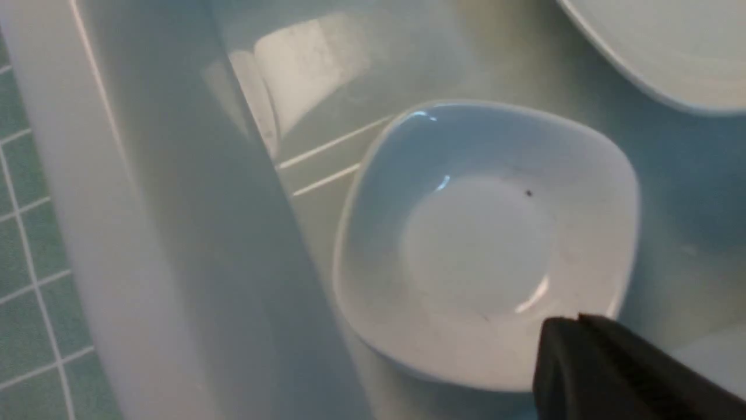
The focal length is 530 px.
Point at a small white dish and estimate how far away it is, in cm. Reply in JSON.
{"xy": [488, 231], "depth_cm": 26.5}
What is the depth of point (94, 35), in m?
0.176
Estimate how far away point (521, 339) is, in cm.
24.4
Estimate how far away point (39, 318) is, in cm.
30.2
